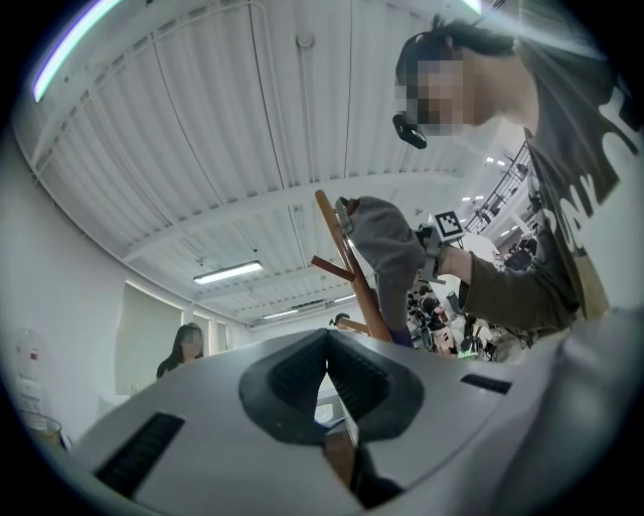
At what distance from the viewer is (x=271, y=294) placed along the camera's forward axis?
12.363 feet

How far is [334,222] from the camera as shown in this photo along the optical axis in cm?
38.9

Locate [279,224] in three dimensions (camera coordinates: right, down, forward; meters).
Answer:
(-0.607, -0.456, 2.007)

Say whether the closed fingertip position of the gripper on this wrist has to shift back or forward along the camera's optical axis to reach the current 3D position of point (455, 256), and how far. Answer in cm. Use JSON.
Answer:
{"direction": "forward", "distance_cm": 14.6}

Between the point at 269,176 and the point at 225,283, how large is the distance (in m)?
2.450

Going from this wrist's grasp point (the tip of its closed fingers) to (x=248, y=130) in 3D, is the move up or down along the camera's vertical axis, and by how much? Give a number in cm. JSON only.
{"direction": "up", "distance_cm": 113.9}

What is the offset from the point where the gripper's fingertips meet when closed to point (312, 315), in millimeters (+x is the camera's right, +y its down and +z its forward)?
(-352, 1751, 4392)

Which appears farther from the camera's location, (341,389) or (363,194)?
(363,194)

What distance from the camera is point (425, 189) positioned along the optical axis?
213.5 centimetres

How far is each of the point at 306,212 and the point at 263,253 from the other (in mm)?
1038

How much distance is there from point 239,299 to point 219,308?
2.129 ft

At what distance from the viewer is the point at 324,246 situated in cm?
273.8

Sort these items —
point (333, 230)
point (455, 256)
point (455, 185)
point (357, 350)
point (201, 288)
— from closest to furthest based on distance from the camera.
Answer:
point (357, 350)
point (455, 256)
point (333, 230)
point (455, 185)
point (201, 288)

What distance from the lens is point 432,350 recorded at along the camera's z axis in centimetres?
237.8

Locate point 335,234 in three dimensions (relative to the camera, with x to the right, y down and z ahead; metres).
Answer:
(0.030, -0.058, 0.372)

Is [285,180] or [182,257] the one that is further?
[182,257]

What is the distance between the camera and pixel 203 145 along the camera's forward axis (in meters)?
0.939

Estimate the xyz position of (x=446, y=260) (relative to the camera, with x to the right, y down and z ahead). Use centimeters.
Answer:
(25.5, 0.6, 26.6)

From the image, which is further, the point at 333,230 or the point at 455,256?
the point at 333,230

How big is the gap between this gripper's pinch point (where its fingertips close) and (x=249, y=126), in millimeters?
1577

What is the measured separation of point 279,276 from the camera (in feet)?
10.163

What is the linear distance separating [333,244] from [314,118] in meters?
1.987

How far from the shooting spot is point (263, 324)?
4.459 meters

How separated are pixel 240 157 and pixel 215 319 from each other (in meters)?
4.030

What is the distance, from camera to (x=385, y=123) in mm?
1206

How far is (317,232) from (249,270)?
3.908 ft

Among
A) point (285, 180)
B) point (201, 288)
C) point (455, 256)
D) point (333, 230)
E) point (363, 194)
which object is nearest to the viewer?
point (455, 256)
